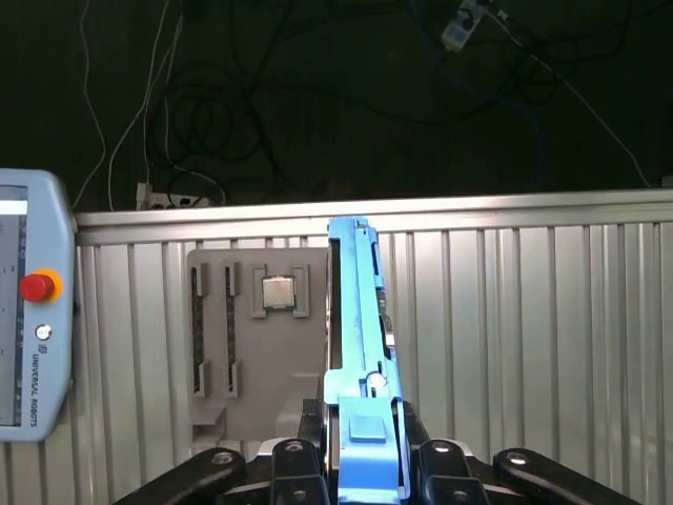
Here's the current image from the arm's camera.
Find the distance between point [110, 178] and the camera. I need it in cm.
~133.8 cm

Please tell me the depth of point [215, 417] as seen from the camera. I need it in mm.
~444 mm

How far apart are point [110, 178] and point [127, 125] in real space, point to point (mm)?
~179 mm

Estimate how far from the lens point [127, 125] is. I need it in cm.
~133.7 cm

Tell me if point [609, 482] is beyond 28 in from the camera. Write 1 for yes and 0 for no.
0

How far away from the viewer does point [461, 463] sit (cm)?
~10.4 cm

